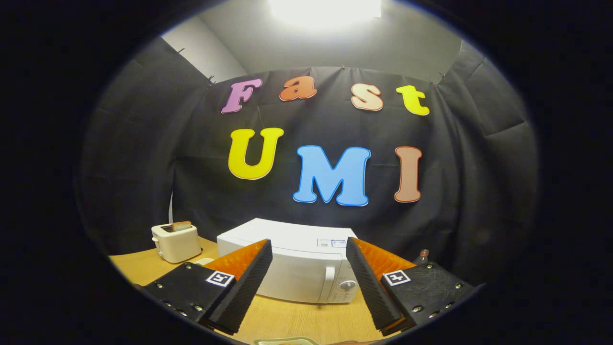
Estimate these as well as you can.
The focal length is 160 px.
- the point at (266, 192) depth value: 715 mm.
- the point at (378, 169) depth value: 647 mm.
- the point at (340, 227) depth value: 643 mm.
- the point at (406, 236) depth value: 580 mm.
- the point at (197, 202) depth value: 743 mm.
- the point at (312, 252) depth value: 347 mm.
